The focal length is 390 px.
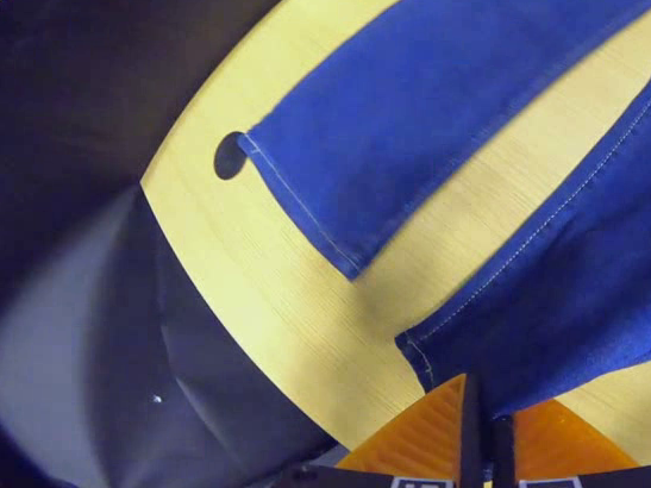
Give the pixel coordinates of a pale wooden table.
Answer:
(300, 310)

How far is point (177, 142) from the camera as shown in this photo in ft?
1.58

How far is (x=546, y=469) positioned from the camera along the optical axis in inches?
2.64

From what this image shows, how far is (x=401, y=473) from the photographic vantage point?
0.08 meters

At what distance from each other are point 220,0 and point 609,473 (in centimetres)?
49.7

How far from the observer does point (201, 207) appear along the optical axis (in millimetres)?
434

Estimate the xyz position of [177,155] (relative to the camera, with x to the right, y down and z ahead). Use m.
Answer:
(-0.208, -0.121, 0.476)

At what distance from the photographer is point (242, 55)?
409 millimetres

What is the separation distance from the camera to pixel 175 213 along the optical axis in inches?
18.45

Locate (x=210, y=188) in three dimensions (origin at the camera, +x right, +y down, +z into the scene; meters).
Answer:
(-0.137, -0.065, 0.425)

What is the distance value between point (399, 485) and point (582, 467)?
45mm

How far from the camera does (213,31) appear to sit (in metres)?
0.38

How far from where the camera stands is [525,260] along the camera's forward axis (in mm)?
237
